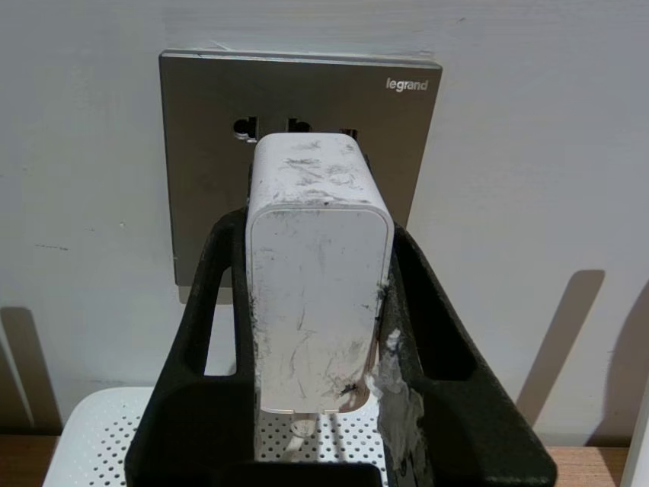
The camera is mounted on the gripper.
Question: If you measured from the camera, how much farther would the spot at (x=102, y=338) be than the spot at (x=211, y=165)?
A) 10.5 centimetres
B) 5.6 centimetres
C) 19.7 centimetres
Answer: B

Question: If you measured from the camera, how much farther would the spot at (x=1, y=346) be than the spot at (x=541, y=36)?
A) 8.0 centimetres
B) 5.7 centimetres
Answer: B

Question: If you measured from the camera, how much farther would the spot at (x=622, y=364) be than the spot at (x=425, y=213)?
A) 3.7 centimetres
B) 10.9 centimetres
C) 18.6 centimetres
D) 6.4 centimetres
Answer: D

Question: I'm wondering how far the spot at (x=622, y=364) is from the spot at (x=211, y=165).
A) 83.6 centimetres
B) 43.7 centimetres
C) 22.8 centimetres
D) 11.9 centimetres
Answer: C

Question: Give the depth of the spot at (x=124, y=174) relative to the camera.
A) 17.8 centimetres
B) 36.1 centimetres
C) 73.1 centimetres
D) 8.8 centimetres
Answer: A

